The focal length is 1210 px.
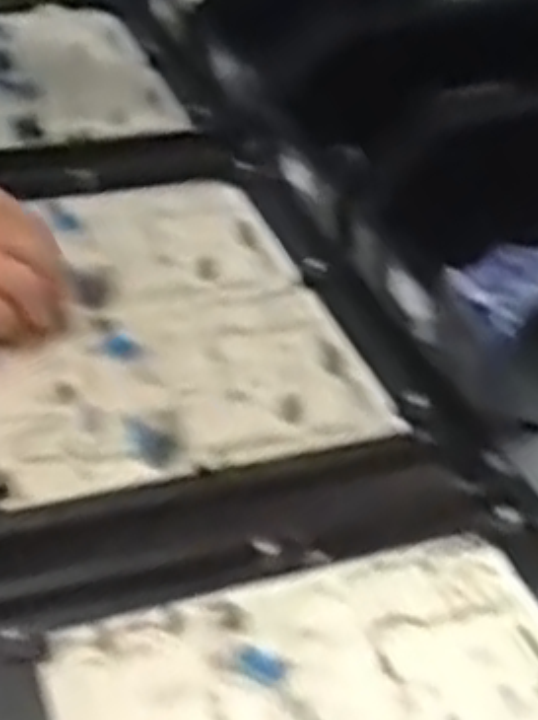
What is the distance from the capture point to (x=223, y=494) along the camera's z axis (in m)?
0.577

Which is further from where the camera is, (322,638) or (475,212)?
(475,212)

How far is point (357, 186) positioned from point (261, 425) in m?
0.159

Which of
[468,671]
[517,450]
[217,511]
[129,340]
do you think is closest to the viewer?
[468,671]

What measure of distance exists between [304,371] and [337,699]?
0.727ft

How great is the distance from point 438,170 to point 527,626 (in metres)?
0.263

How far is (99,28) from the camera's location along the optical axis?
43.90 inches

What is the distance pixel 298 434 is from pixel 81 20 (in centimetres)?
66.2

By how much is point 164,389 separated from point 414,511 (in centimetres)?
15.2

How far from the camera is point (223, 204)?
0.848 meters

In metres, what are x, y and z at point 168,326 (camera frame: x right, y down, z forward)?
(-0.057, -0.020, 0.701)

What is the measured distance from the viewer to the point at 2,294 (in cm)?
64.5

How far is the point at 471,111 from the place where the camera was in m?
0.674

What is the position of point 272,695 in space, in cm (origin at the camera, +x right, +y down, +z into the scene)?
(0.2, 12.6, 48.7)

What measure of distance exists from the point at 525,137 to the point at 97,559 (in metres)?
0.336

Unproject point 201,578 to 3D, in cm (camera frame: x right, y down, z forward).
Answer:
(-2.8, 9.1, 53.3)

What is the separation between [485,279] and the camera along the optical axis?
71.2 centimetres

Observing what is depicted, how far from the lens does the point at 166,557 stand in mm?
540

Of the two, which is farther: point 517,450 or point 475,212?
point 475,212

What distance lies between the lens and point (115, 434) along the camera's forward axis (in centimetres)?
61.7

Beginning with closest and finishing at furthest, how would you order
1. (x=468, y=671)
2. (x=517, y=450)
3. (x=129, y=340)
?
1. (x=468, y=671)
2. (x=517, y=450)
3. (x=129, y=340)

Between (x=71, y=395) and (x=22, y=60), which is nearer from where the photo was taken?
(x=71, y=395)

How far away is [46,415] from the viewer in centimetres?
62.9
